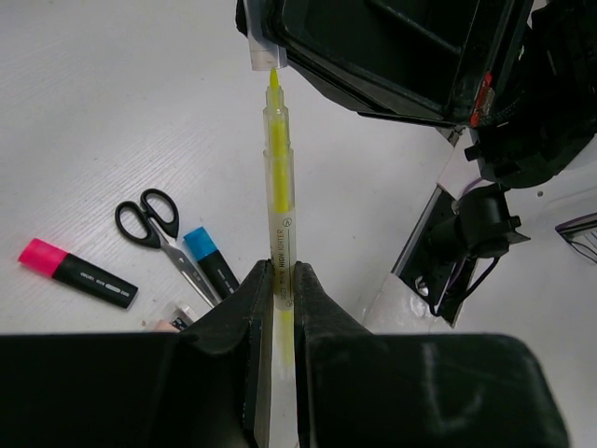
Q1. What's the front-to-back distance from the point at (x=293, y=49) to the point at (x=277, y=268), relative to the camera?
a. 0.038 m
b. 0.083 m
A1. a

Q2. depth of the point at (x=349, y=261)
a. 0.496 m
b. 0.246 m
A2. a

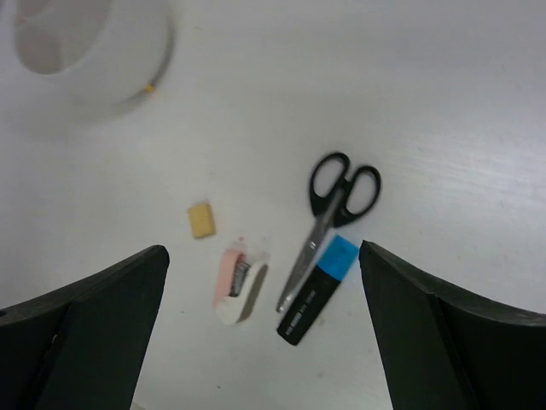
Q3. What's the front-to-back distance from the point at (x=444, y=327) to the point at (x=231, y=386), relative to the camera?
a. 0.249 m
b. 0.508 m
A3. a

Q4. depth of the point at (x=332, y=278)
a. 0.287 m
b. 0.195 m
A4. a

